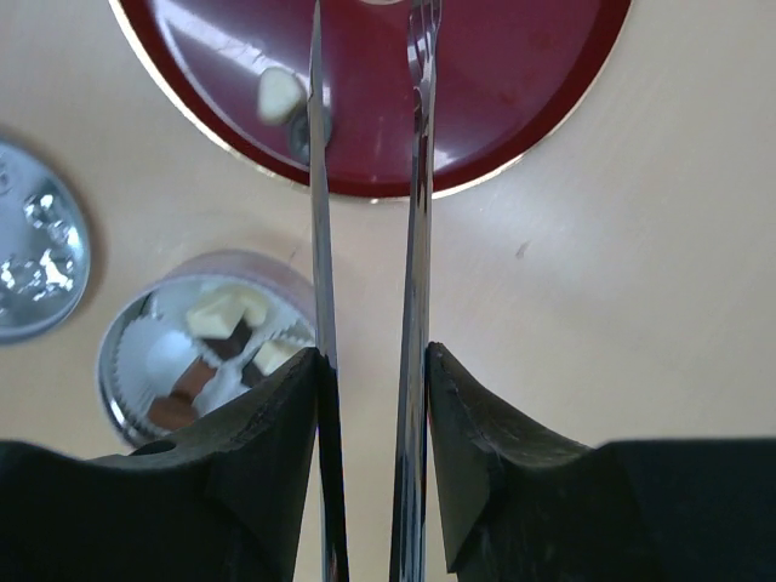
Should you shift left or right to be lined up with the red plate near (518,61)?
right
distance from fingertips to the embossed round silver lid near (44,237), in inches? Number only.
10.7
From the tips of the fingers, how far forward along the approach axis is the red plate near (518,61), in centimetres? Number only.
22.5
